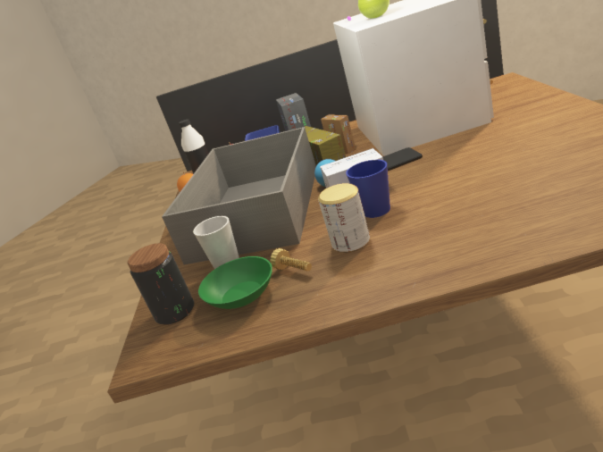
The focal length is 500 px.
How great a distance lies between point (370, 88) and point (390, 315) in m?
0.640

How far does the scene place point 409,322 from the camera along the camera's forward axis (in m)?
1.889

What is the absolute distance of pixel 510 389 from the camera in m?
1.518

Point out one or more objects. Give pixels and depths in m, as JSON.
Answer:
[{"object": "jar", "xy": [161, 283], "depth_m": 0.837}, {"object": "bowl", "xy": [236, 282], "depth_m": 0.927}, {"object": "can", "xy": [344, 217], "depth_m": 0.882}, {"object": "cup", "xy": [372, 186], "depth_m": 0.964}]

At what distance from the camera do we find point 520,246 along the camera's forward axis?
2.606 ft

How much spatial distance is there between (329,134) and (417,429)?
2.965ft

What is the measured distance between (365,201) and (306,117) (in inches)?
20.96

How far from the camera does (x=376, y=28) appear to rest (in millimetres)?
1133

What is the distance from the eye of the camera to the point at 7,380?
2303mm

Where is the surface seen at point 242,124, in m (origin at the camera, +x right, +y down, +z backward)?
(-0.199, -0.342, -1.663)

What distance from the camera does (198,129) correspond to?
1656 millimetres

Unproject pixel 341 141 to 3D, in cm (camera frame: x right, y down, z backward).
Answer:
(10.4, -22.0, -128.6)

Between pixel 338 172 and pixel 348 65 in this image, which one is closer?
pixel 338 172

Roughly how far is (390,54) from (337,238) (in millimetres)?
516

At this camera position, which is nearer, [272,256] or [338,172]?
[272,256]

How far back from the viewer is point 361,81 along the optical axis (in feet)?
4.105

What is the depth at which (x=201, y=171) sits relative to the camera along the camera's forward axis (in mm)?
1222
